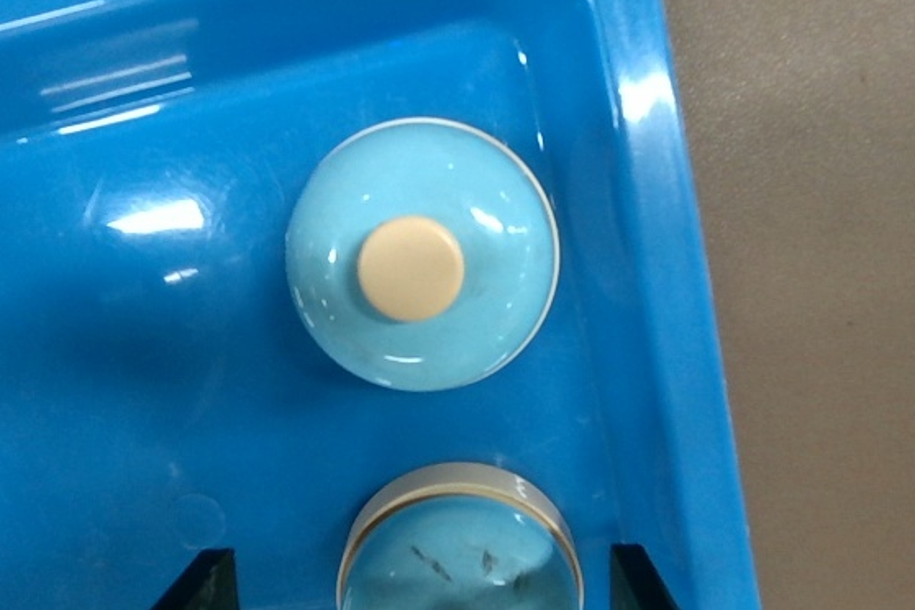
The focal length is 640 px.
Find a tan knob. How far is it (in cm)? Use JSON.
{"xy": [412, 259], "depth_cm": 11.8}
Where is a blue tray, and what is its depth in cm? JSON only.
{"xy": [145, 91], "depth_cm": 14.8}
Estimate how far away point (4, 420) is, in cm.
16.9
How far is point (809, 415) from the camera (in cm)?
17.0
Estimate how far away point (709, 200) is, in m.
0.160
